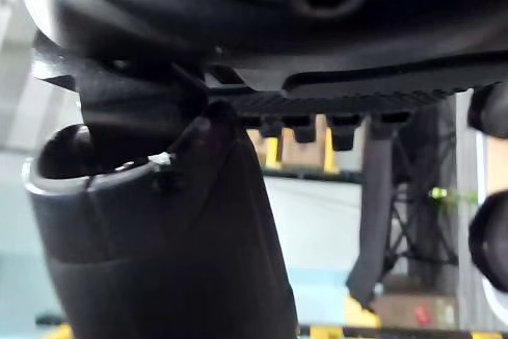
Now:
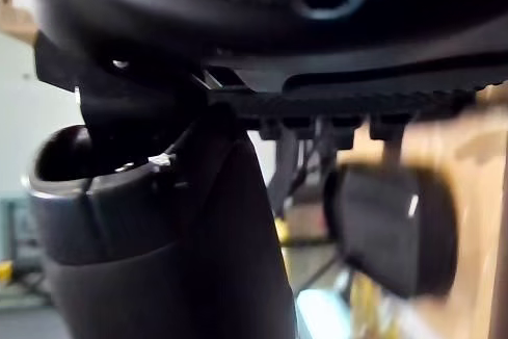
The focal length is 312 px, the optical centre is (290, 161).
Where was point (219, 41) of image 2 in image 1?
on the gripper
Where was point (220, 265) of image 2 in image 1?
on the gripper
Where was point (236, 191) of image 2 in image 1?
on the gripper
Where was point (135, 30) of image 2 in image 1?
on the gripper
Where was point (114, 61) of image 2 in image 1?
on the gripper
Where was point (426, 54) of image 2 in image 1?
on the gripper
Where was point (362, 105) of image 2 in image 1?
on the gripper
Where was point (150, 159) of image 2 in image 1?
on the gripper
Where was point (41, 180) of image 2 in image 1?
on the gripper
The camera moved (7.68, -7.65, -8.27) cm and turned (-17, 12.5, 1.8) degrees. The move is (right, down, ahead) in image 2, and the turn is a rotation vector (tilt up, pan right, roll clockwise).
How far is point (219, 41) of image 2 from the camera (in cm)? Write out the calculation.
In image 1: it moves with the camera, so can't triangulate
Depth ≈ 5.4 cm
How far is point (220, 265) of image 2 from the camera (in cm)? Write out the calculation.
In image 1: it moves with the camera, so can't triangulate
Depth ≈ 7.0 cm
